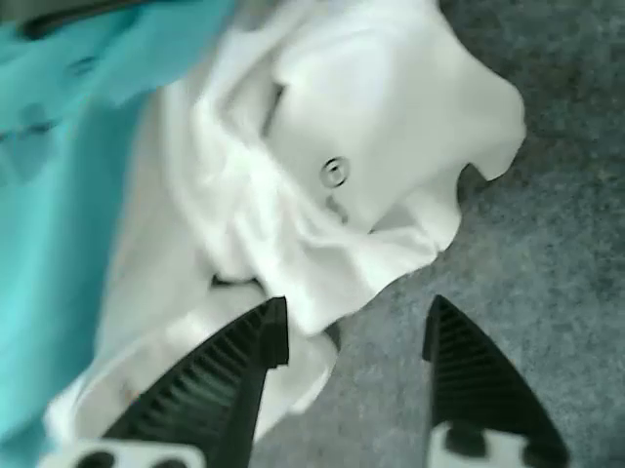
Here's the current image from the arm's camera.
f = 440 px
Need depth of the teal shirt at 68,145 from the camera. No need to be exact.
From where the picture was taken, the teal shirt at 68,145 is about 110 mm away.
the depth at the white shirt at 392,107? No need to be exact.
The camera depth at the white shirt at 392,107 is 143 mm.
The small round metal snap at 334,173 — depth? No need to be exact.
The small round metal snap at 334,173 sits 169 mm from the camera.
How far does the teal shirt at 68,145 sit from the small round metal snap at 334,173? No need to be exact.
Measured in 3D, the distance from the small round metal snap at 334,173 to the teal shirt at 68,145 is 91 mm.
Which lies at a shorter distance from the camera: point 4,52 or point 555,335?
Depth-wise, of point 4,52 and point 555,335, the nearer is point 4,52.
What's the depth of point 517,305 in this frame? No need to be exact.
The distance between the lens and point 517,305 is 190 mm.
How much farther than point 102,163 is point 179,289 from the camera? No need to be exact.
Depth-wise, point 179,289 exceeds point 102,163 by 29 mm.
Roughly how far is the white shirt at 392,107 from point 380,448 in the actual scene? No need to be exact.
A string stretched from the white shirt at 392,107 to point 380,448 would measure 162 mm.
